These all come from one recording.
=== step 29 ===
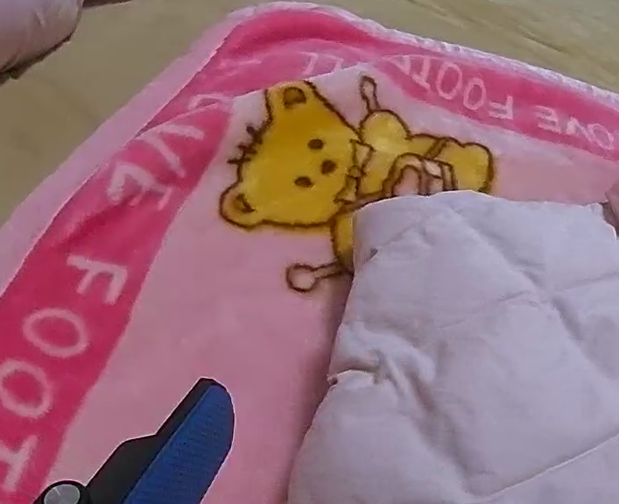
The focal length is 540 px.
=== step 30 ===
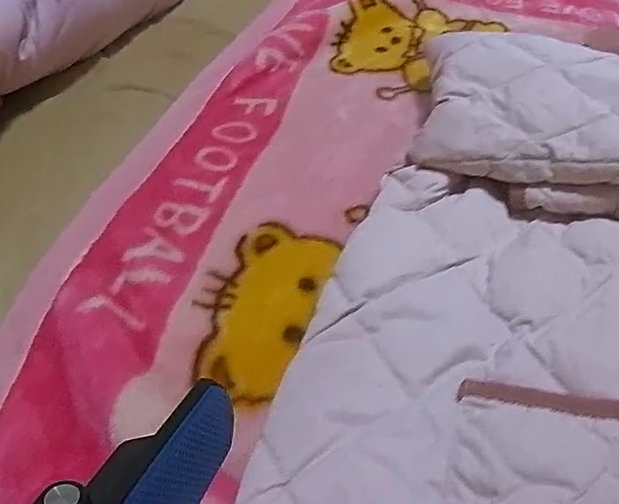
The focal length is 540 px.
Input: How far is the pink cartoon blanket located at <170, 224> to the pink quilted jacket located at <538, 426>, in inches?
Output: about 11.9 inches
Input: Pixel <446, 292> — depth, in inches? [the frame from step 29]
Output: about 9.5 inches
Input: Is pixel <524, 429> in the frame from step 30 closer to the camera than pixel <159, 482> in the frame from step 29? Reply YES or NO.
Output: NO
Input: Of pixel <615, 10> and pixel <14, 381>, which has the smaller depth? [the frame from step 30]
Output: pixel <14, 381>
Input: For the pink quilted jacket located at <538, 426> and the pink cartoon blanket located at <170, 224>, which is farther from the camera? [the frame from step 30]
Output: the pink cartoon blanket
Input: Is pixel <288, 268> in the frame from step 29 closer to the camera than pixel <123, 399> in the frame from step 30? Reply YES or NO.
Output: NO
